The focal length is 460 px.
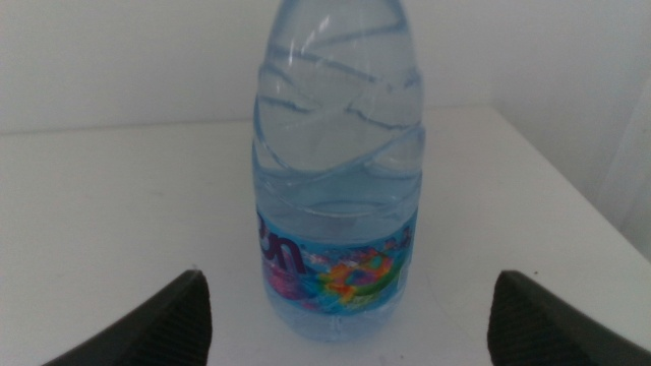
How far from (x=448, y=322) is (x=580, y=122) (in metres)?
0.308

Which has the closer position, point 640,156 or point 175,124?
point 175,124

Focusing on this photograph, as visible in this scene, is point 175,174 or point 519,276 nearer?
point 519,276

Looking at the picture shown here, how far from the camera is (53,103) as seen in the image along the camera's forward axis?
0.339 meters

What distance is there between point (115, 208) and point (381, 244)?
0.178m

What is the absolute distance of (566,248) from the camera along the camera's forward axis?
10.01 inches

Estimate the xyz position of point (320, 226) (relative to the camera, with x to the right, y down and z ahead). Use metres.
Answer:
(-0.002, 0.015, 0.157)

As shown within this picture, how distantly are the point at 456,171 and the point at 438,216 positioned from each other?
0.053m

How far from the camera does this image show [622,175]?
1.458ft

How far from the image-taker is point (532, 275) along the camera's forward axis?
0.780 feet

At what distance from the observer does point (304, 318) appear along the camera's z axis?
0.188 m

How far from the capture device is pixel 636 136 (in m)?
0.423

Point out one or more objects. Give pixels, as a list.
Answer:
- bottle [341, 183]

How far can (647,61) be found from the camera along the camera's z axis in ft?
1.317

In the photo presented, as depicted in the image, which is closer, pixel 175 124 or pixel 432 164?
pixel 432 164

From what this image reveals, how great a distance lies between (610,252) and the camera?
0.253m

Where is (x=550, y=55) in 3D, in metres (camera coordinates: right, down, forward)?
(0.187, -0.105, 0.384)

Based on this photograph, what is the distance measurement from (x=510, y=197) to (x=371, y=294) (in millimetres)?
154
